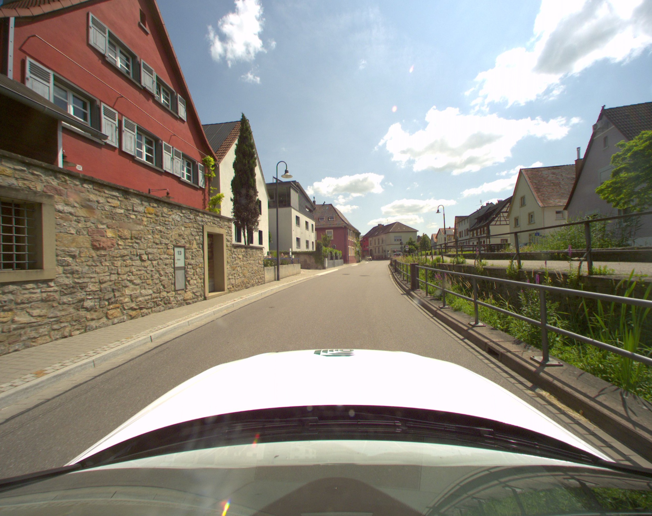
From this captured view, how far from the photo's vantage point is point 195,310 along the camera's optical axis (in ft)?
21.3

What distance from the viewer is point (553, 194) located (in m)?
30.8

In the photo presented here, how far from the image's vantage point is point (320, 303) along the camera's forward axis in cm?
794

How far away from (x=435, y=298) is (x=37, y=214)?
365 inches

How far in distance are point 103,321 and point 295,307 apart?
425cm

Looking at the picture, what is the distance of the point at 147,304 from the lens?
231 inches

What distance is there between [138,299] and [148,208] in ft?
7.15

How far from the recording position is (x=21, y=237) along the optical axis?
393cm

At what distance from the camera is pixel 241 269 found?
10523 millimetres

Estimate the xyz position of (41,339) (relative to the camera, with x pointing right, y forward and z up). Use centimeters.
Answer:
(-462, 391, -130)

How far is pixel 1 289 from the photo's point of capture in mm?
3519

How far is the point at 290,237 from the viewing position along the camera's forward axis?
3011 centimetres

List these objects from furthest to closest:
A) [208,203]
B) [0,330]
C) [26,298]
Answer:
[208,203] → [26,298] → [0,330]

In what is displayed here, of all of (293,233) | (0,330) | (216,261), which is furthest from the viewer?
(293,233)

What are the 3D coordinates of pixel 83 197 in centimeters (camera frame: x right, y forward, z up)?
(-461, 456, 109)

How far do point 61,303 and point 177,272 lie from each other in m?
2.70

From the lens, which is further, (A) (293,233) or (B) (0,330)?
(A) (293,233)

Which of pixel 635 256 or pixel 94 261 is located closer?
pixel 94 261

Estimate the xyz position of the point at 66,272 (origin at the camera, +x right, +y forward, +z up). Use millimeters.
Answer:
(-4643, 4283, -277)

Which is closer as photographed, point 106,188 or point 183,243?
point 106,188

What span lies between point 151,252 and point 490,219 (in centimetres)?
5633

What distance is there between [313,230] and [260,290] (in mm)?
31696

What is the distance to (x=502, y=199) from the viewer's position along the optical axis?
53530 mm
